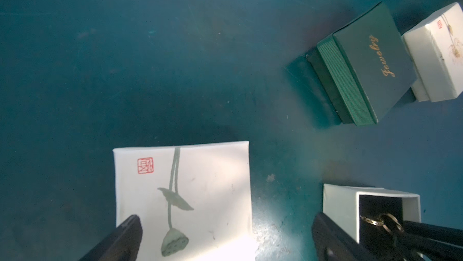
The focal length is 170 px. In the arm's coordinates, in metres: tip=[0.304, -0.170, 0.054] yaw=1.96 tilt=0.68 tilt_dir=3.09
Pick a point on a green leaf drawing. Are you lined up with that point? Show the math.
Green leaf drawing: pixel (173, 198)
Going straight down, the gripper lands at: (217, 201)
Gap right in the image ≈ -0.027 m
Gap up in the image ≈ 0.005 m
Image right, in the arm's axes = (cos(yaw), sin(yaw)) = (cos(1.96), sin(1.96)) = (-0.379, 0.925)
Image up, in the arm's axes = (-sin(yaw), cos(yaw)) = (-0.925, -0.379)
Move = gap right × image right + gap up × image up = -0.027 × (-0.379, 0.925) + 0.005 × (-0.925, -0.379) = (0.006, -0.027) m
Target = tip + move = (0.304, -0.170) + (0.006, -0.027) = (0.310, -0.197) m
Distance to move = √(0.006² + (-0.027)²) = 0.028 m
Lined up (within 0.02 m)? 0.028 ≥ 0.02, so no
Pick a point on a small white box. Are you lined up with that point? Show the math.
Small white box: pixel (340, 197)
Going straight down, the gripper lands at: (217, 201)
Gap right in the image ≈ 0.117 m
Gap up in the image ≈ -0.011 m (measured parallel to the ground, though from here the point appears above the landing spot)
Image right, in the arm's axes = (cos(yaw), sin(yaw)) = (cos(1.96), sin(1.96)) = (-0.379, 0.925)
Image up, in the arm's axes = (-sin(yaw), cos(yaw)) = (-0.925, -0.379)
Move = gap right × image right + gap up × image up = 0.117 × (-0.379, 0.925) + (-0.011) × (-0.925, -0.379) = (-0.034, 0.112) m
Target = tip + move = (0.304, -0.170) + (-0.034, 0.112) = (0.270, -0.058) m
Distance to move = √((-0.034)² + 0.112²) = 0.117 m
Lined up (within 0.02 m)? 0.117 ≥ 0.02, so no
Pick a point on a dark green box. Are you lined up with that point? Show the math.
Dark green box: pixel (361, 62)
Going straight down, the gripper lands at: (217, 201)
Gap right in the image ≈ 0.124 m
Gap up in the image ≈ 0.098 m
Image right, in the arm's axes = (cos(yaw), sin(yaw)) = (cos(1.96), sin(1.96)) = (-0.379, 0.925)
Image up, in the arm's axes = (-sin(yaw), cos(yaw)) = (-0.925, -0.379)
Move = gap right × image right + gap up × image up = 0.124 × (-0.379, 0.925) + 0.098 × (-0.925, -0.379) = (-0.138, 0.078) m
Target = tip + move = (0.304, -0.170) + (-0.138, 0.078) = (0.166, -0.092) m
Distance to move = √((-0.138)² + 0.078²) = 0.159 m
Lined up (within 0.02 m)? 0.159 ≥ 0.02, so no
